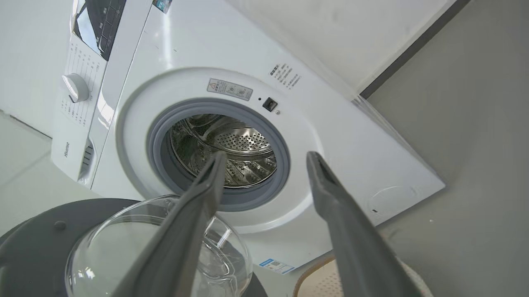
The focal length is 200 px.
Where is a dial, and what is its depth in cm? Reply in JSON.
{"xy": [74, 86], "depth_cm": 38.0}
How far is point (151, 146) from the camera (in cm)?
48.2
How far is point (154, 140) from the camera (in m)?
0.467
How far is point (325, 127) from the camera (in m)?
0.398
